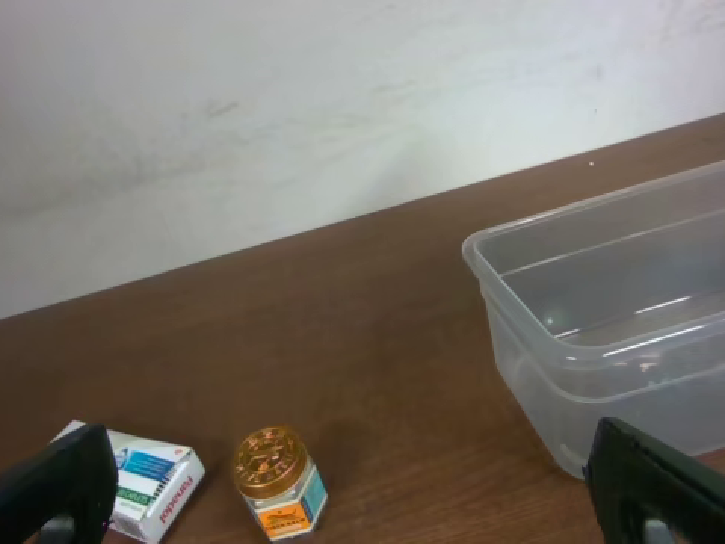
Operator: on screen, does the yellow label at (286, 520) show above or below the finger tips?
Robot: below
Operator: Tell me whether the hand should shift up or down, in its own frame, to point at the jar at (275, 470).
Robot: down
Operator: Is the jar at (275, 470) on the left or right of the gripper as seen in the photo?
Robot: left
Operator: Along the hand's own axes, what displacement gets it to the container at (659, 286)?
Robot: right: 0.216 metres, down: 0.089 metres and forward: 0.238 metres
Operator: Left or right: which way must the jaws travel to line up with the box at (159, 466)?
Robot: left
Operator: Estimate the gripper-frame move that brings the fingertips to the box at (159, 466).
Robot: left: 0.122 metres, down: 0.168 metres and forward: 0.148 metres
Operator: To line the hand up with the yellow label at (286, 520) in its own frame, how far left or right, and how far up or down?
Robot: left: 0.038 metres and down: 0.163 metres
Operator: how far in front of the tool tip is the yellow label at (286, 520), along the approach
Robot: 0.106 metres
